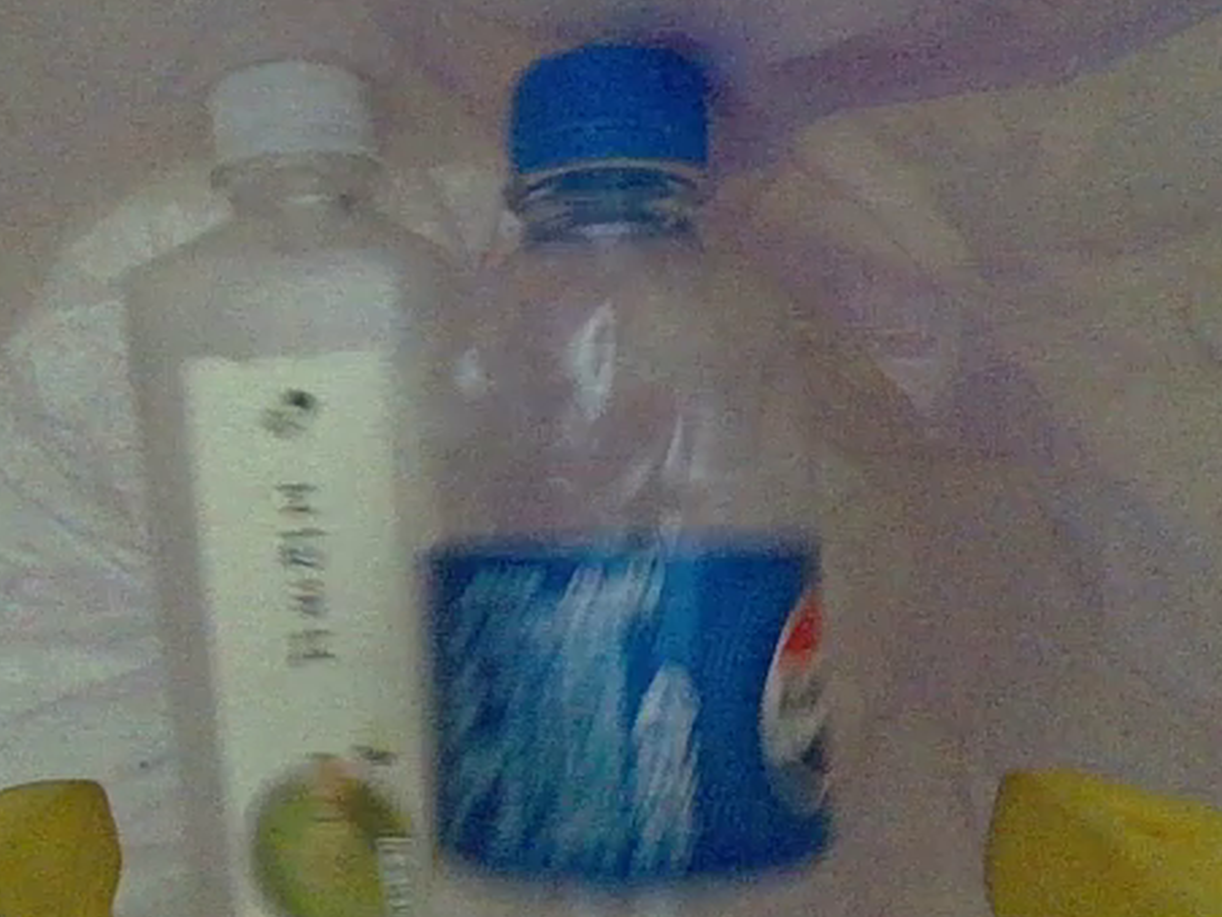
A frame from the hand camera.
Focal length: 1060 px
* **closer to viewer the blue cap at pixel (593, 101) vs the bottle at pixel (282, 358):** The blue cap.
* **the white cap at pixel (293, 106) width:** 15 mm.
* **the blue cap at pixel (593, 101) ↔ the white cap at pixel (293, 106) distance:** 59 mm.
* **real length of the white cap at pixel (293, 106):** 27 mm.
